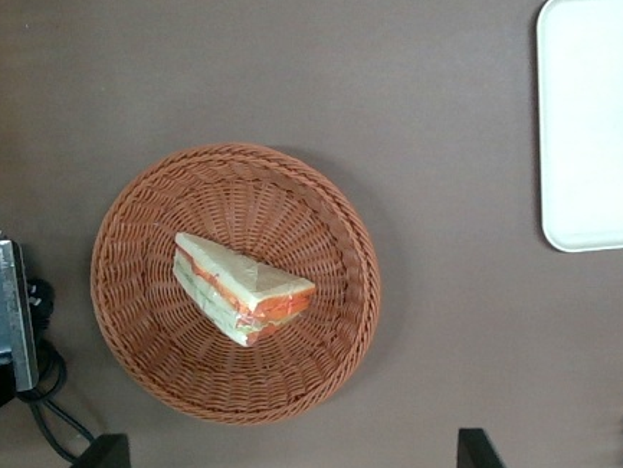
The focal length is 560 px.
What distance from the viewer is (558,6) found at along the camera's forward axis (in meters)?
0.54

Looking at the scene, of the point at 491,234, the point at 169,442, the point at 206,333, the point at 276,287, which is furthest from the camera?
the point at 169,442

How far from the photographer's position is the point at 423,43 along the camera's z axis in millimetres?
563

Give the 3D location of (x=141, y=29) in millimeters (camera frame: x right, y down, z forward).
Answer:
(-170, -207, 591)

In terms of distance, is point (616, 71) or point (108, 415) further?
point (108, 415)

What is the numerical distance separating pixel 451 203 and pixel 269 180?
0.19 metres

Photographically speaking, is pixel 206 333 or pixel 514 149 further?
pixel 206 333

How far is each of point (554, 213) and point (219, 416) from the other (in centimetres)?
41.9

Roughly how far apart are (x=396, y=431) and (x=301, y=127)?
1.189 feet

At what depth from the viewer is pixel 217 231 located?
1.983ft

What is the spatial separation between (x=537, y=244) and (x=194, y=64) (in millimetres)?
408

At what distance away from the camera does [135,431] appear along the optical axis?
0.67 metres

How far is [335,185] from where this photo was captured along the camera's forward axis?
0.60 m

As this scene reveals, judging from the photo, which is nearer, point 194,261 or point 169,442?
point 194,261

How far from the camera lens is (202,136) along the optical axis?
23.75 inches

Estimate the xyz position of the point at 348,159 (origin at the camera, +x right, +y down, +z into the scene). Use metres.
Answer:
(0.040, -0.079, 0.591)

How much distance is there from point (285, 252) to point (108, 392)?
0.28 m

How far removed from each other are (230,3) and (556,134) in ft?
1.18

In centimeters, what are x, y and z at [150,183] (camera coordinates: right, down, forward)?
(-15.6, -4.9, 56.7)

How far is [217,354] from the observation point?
63.2 cm

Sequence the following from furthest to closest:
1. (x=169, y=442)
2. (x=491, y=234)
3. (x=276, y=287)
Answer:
(x=169, y=442)
(x=491, y=234)
(x=276, y=287)

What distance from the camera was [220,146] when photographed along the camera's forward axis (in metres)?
0.55

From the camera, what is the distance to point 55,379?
66.8cm
